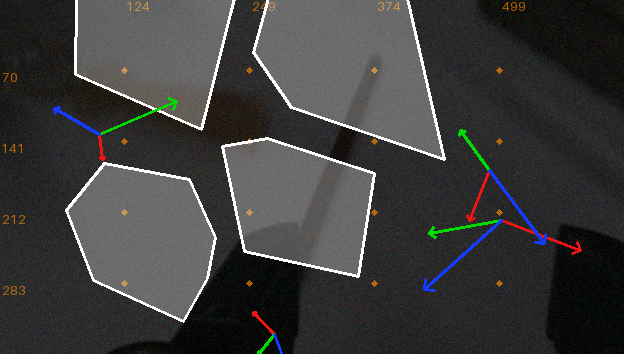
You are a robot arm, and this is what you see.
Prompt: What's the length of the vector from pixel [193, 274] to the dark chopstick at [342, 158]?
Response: It comes to 65 millimetres.

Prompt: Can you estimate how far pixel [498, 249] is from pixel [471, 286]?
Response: Straight line: 16 millimetres.

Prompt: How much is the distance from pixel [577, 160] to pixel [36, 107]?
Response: 218 millimetres

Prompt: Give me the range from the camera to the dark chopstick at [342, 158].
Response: 197 millimetres or so.

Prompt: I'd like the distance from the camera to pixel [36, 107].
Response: Estimated at 248 millimetres.

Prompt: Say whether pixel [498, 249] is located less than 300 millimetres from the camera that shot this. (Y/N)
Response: Y

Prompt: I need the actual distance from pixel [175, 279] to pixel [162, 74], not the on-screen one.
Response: Looks like 99 millimetres.

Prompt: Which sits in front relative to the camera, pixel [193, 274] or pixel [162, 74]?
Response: Pixel [193, 274], I think.

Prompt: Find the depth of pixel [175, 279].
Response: Roughly 183 millimetres from the viewpoint.

